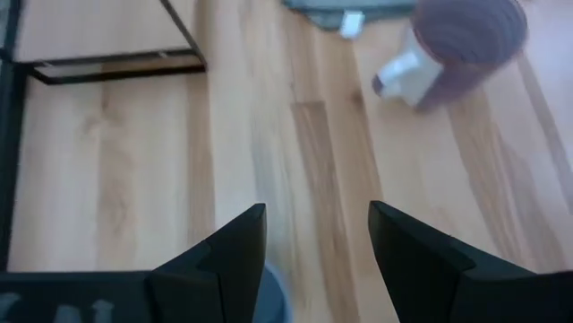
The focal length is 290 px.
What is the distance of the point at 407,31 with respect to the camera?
0.241 meters

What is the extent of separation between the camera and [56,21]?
0.319m

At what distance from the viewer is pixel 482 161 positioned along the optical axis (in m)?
0.301

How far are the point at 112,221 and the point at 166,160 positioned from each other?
8.6 centimetres

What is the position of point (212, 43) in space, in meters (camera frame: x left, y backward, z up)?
(0.094, -0.353, 0.147)

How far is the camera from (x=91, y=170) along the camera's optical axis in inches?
12.72

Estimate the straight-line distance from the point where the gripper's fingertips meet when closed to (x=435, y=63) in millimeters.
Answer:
184

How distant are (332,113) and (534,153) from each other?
0.703 feet

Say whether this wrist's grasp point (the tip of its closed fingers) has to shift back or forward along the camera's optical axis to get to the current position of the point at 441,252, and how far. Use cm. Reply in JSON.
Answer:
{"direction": "back", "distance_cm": 4.4}

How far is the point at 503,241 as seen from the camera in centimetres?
28.1

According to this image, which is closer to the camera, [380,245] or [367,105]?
[380,245]

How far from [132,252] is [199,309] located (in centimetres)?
30.0

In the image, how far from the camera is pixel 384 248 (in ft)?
0.301

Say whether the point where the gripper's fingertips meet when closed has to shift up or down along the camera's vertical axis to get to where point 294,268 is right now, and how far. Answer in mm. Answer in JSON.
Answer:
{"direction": "down", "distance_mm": 84}

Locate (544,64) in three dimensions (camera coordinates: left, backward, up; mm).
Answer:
(-289, -325, 113)

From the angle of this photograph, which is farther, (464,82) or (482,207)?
(482,207)

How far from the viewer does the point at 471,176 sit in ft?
0.978

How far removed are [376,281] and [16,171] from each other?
1.342 feet

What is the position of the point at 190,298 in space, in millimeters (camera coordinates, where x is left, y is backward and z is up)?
(15, -45, -21)

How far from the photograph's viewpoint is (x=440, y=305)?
0.064 metres

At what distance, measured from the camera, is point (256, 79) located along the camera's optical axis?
0.339m

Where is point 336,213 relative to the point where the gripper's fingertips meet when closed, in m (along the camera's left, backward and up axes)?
(-0.038, -0.187, -0.032)

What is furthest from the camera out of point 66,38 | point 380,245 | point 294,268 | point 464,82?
point 66,38

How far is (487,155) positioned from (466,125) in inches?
1.50

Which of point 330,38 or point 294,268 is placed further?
point 330,38

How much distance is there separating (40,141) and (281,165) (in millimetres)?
284

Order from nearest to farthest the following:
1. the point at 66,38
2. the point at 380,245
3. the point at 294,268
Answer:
the point at 380,245
the point at 294,268
the point at 66,38
